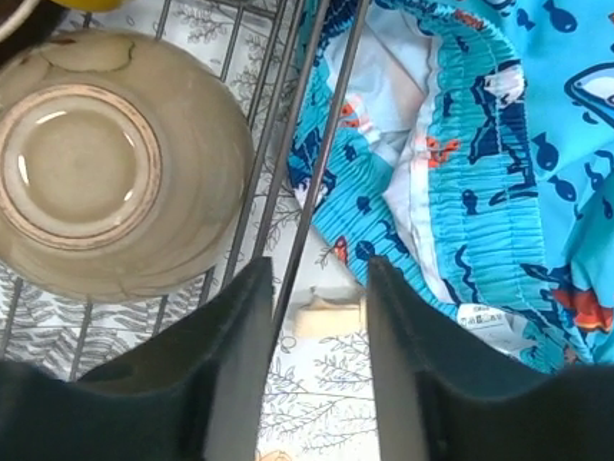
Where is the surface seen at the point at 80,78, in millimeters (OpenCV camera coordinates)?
(-73, -49, 180)

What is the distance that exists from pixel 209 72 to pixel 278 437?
18.0 cm

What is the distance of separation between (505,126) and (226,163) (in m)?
0.109

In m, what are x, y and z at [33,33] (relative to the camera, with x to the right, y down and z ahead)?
(-0.105, -0.075, 0.213)

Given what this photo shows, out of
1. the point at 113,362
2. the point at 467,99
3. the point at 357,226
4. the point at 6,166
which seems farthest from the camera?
the point at 357,226

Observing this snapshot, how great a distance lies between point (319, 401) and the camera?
0.287m

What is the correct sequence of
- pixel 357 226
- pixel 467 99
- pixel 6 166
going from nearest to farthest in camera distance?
pixel 6 166
pixel 467 99
pixel 357 226

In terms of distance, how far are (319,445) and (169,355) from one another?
0.227 metres

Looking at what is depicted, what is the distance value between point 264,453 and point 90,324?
0.347ft

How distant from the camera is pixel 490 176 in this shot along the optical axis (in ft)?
0.733

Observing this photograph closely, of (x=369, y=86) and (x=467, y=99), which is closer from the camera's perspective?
(x=467, y=99)

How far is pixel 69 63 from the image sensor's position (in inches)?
7.26

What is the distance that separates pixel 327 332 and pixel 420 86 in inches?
4.89

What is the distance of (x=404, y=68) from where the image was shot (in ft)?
0.851

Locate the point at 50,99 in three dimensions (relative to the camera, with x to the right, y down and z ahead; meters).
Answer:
(-0.081, -0.042, 0.178)

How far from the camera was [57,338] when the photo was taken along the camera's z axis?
10.55 inches

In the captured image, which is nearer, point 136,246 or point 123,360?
point 123,360

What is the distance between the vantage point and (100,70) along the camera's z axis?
0.603 feet

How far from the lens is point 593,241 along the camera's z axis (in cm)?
26.0

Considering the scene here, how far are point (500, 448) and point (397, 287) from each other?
0.240ft

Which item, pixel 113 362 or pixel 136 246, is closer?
pixel 113 362

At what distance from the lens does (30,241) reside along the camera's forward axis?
0.185 metres

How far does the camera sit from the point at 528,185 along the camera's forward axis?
0.216m
